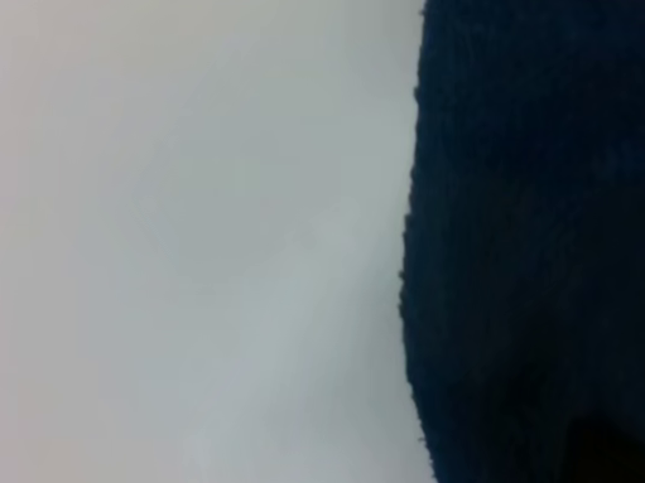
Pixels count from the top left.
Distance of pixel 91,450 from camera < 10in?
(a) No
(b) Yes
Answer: b
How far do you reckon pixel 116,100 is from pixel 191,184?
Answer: 0.8in
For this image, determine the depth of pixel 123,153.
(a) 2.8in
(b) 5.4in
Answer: b
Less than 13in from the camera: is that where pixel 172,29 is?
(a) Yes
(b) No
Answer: a
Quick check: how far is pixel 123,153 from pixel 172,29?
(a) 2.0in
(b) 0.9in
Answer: b
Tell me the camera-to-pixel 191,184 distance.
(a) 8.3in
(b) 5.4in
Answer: b
